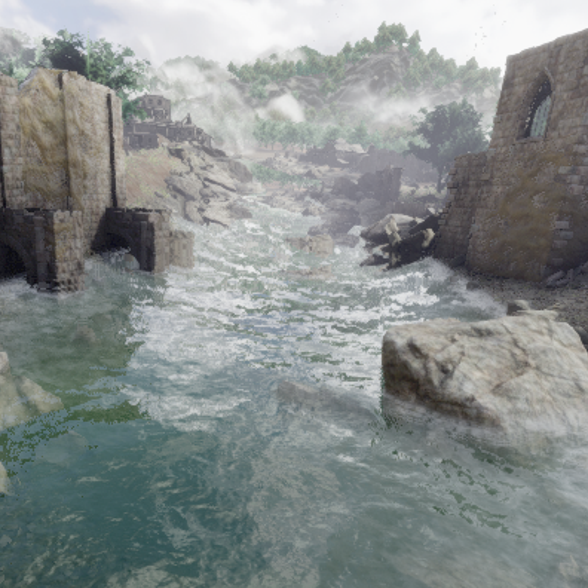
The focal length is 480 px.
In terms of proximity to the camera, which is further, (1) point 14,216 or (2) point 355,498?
(1) point 14,216

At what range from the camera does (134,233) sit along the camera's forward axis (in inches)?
1176

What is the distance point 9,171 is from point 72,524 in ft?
61.4

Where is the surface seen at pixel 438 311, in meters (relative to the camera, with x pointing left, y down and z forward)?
(-7.05, 1.04, 25.02)

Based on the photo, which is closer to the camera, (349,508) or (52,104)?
(349,508)

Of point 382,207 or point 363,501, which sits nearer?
point 363,501

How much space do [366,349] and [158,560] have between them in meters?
14.4

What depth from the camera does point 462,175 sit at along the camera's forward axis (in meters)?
34.6

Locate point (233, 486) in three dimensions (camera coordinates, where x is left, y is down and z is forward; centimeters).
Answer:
(148, 471, 1099)

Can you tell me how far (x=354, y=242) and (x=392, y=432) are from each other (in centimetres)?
3657

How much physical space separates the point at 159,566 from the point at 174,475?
2899 mm

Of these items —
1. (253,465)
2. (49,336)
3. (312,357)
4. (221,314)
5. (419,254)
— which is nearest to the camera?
(253,465)

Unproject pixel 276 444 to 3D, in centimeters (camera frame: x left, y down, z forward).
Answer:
(51, 432, 1311)

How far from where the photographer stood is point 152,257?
29.9 metres

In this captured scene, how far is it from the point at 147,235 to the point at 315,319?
12258 millimetres

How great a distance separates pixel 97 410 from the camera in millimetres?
13053

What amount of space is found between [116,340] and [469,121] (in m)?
67.6

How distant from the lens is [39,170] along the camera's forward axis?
77.7ft

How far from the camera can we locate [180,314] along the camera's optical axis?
75.3 feet

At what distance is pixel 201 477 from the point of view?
36.5 feet

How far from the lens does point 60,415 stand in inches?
487

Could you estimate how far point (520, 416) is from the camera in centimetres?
1245

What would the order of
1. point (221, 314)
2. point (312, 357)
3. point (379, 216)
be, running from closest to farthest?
point (312, 357) → point (221, 314) → point (379, 216)
